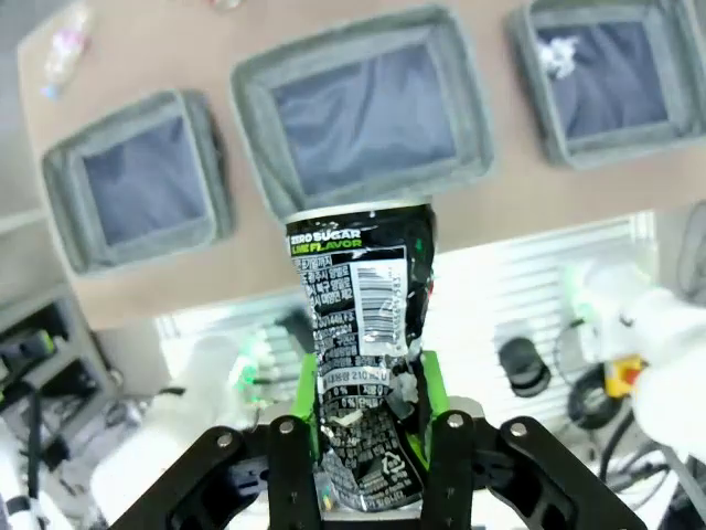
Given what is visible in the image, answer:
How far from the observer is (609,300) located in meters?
0.597

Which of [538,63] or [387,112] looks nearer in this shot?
[538,63]

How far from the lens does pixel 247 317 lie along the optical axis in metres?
0.766

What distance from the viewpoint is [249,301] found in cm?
75.8

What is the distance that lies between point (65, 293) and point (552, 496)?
6.462 ft

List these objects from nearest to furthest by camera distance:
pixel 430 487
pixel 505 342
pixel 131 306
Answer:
pixel 430 487 → pixel 131 306 → pixel 505 342

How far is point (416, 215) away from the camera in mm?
115

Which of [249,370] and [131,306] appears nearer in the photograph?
[131,306]

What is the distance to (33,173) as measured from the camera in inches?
57.63

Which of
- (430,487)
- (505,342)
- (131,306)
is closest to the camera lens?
(430,487)

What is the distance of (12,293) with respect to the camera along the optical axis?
156.5 centimetres

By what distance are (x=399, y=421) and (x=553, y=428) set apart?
2.892 feet

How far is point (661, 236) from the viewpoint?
4.455 feet

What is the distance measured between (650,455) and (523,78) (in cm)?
85.7

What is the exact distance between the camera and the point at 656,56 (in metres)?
0.419

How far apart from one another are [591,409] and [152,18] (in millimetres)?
1136

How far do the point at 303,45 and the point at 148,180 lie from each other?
0.311 meters

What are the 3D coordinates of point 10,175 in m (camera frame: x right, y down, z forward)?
(-1.733, -0.507, 1.477)

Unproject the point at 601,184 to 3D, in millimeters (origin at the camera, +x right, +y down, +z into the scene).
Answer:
(367, -132, 504)

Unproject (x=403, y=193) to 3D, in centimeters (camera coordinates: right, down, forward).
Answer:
(6.1, -9.5, 46.8)

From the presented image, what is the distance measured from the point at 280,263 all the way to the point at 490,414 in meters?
0.562

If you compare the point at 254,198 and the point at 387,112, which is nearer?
the point at 387,112

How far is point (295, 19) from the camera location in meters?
0.471
